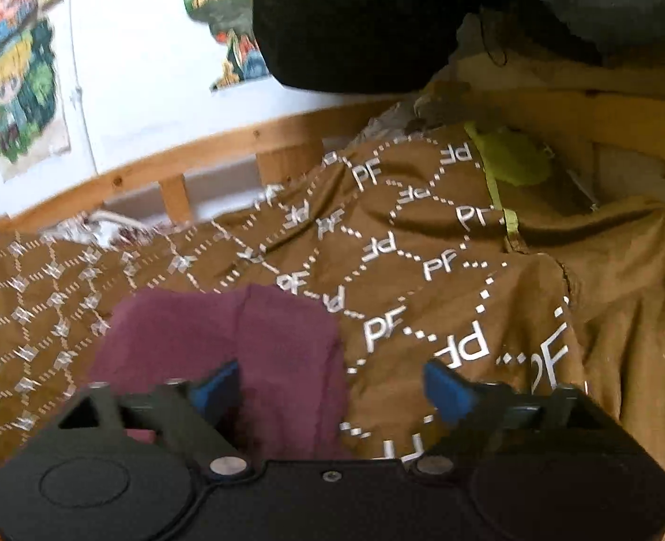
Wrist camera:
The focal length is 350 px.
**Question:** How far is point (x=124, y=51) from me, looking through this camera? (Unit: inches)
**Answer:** 20.6 inches.

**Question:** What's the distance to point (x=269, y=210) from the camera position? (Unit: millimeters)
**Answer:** 439 millimeters.

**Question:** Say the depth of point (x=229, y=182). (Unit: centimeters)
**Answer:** 62.7 centimeters.

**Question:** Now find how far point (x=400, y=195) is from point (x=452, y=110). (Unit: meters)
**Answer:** 0.197 meters.

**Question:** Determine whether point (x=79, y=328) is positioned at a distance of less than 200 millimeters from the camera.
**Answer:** No.

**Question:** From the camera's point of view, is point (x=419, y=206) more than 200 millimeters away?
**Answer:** Yes.

